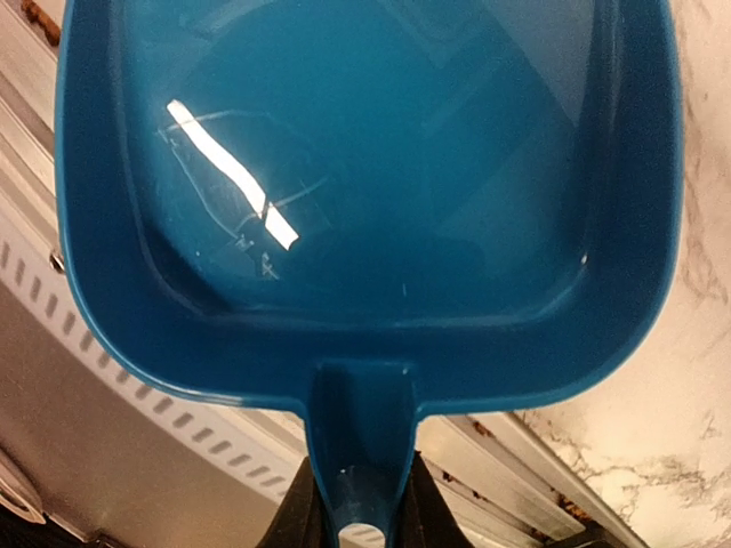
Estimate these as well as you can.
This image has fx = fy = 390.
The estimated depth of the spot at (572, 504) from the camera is 15.6 centimeters.
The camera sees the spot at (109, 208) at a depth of 7.0 centimeters.
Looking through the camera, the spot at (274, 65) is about 7.3 centimeters away.
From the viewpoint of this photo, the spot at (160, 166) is 7.8 centimeters away.
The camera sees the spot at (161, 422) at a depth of 15.4 centimeters.
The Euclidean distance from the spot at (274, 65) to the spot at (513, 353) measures 7.6 centimeters.
